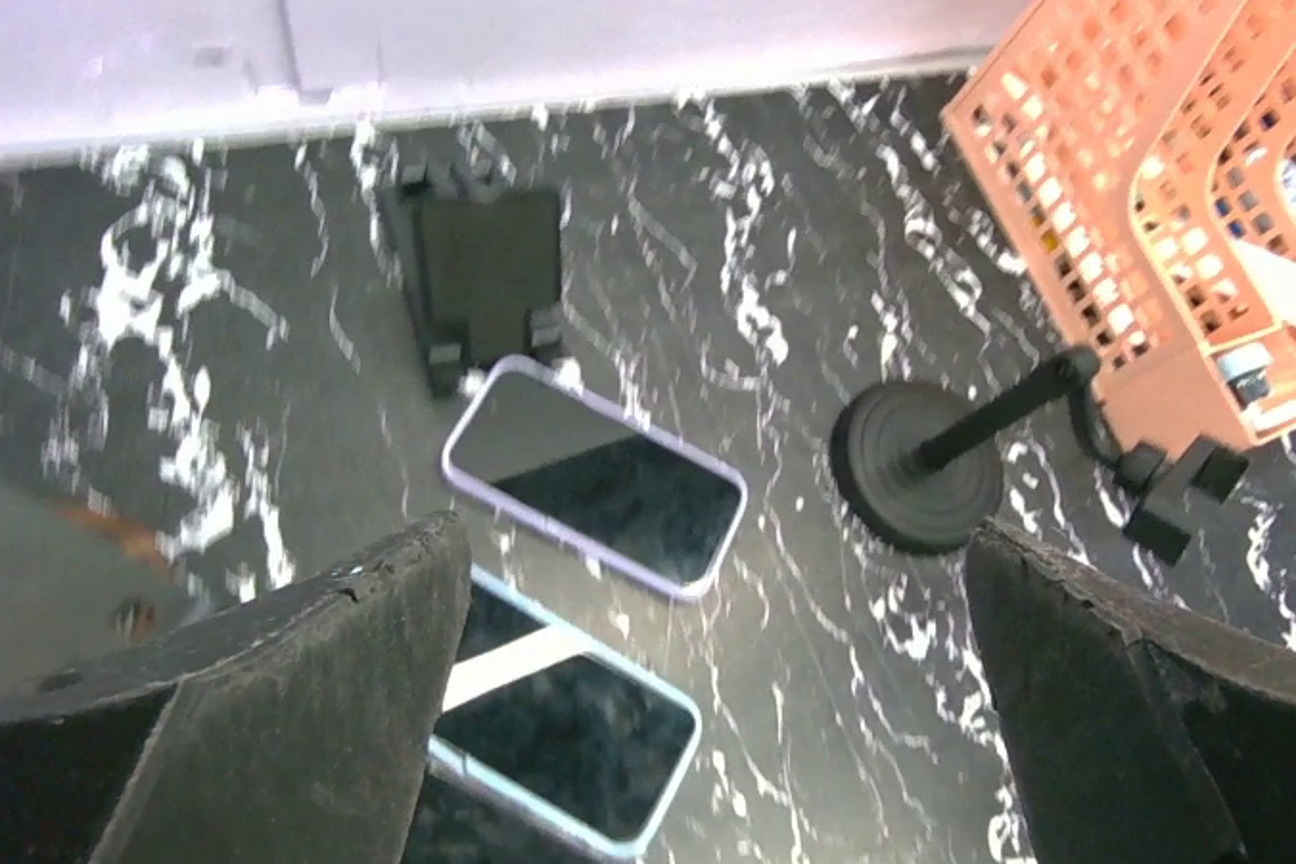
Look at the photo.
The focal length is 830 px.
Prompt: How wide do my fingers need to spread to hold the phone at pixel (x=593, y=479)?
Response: Something like 2.9 in.

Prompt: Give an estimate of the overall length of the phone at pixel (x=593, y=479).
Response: 5.9 in end to end.

